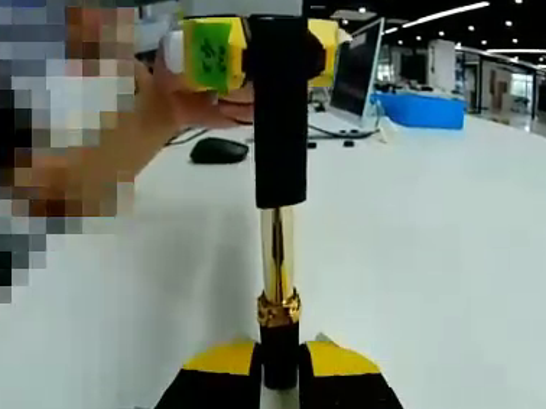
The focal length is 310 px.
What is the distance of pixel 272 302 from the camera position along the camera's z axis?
0.102 m

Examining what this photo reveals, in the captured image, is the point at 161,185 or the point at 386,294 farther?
the point at 161,185

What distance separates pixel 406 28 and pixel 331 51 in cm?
603.9

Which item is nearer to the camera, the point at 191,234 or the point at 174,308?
the point at 174,308

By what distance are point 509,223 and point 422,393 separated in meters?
0.225

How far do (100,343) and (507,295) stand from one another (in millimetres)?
252

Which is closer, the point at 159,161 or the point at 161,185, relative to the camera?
the point at 161,185

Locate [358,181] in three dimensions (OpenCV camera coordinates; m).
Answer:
(0.107, -0.029, 0.368)

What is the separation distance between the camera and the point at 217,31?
0.258 ft

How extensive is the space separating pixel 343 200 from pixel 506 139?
711 millimetres

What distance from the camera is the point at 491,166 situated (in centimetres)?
41.7

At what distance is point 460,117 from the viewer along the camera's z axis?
0.737 m

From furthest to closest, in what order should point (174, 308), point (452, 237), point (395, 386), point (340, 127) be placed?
point (340, 127) → point (452, 237) → point (174, 308) → point (395, 386)

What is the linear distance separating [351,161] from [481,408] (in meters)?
0.402

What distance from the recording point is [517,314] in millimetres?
133

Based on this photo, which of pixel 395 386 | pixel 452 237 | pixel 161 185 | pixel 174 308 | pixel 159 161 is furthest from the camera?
pixel 159 161

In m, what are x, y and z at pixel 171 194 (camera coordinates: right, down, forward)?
(-0.123, -0.012, 0.353)

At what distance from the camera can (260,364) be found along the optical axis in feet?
0.337

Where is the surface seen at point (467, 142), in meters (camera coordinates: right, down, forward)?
(0.452, -0.144, 0.596)

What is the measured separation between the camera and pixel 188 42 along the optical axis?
0.288ft

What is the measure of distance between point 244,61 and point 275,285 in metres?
0.071

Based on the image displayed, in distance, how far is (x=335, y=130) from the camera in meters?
0.631

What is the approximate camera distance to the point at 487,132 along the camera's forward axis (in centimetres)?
76.1
